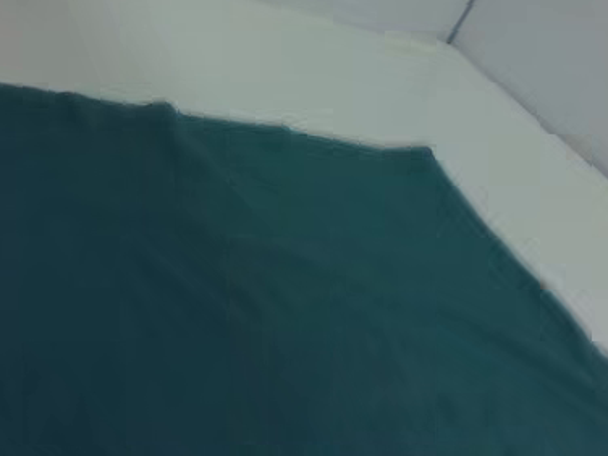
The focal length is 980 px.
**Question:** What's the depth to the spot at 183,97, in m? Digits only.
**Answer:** 0.772

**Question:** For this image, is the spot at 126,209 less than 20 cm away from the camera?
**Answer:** No

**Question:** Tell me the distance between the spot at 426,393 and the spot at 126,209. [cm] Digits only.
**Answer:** 20.9

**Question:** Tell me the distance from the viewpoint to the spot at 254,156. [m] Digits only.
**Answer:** 0.733

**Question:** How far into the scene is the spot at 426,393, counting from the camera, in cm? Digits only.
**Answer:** 58.7

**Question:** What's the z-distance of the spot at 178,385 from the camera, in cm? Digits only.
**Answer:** 49.0

